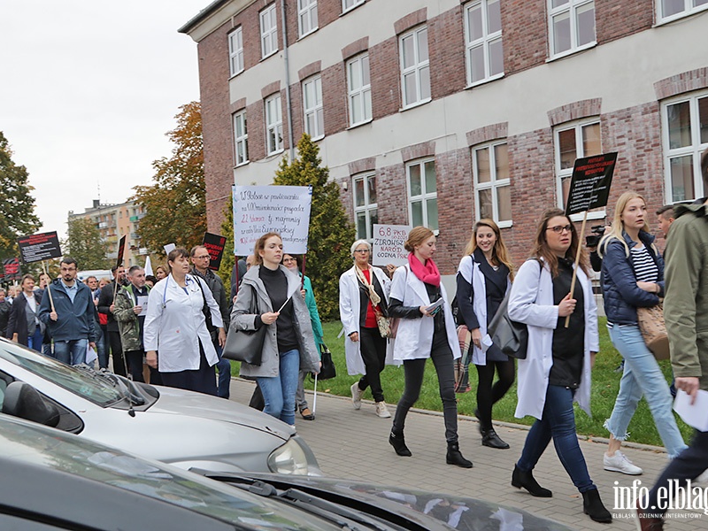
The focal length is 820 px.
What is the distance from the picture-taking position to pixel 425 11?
21.7 meters

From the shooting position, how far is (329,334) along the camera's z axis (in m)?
19.1

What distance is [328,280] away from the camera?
23.5 metres

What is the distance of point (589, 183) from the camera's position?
6576 mm

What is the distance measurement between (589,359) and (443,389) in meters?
1.81

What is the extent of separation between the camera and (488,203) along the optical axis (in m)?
20.3

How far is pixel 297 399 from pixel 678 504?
5659mm

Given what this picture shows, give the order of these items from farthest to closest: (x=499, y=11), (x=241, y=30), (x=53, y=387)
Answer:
(x=241, y=30) → (x=499, y=11) → (x=53, y=387)

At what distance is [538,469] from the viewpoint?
22.5 feet

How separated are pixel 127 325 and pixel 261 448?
7.82 metres

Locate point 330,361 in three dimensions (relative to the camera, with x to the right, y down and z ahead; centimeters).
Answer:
(-29, 119, 1012)

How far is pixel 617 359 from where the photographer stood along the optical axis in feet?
37.6

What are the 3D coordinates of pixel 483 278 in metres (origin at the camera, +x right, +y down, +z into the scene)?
(1.26, 0.12, 7.93)

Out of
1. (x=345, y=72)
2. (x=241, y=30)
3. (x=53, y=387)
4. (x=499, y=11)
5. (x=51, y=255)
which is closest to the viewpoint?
(x=53, y=387)

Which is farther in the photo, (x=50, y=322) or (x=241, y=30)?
(x=241, y=30)

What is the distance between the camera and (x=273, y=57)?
94.1ft

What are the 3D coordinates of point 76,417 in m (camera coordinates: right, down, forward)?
(-1.34, 0.73, 3.96)

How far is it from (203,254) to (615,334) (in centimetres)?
591

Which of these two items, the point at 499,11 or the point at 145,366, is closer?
the point at 145,366

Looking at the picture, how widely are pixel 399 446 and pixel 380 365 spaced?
2.51m

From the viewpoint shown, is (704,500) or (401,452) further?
(401,452)

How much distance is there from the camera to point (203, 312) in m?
8.47

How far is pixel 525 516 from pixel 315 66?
24891 millimetres
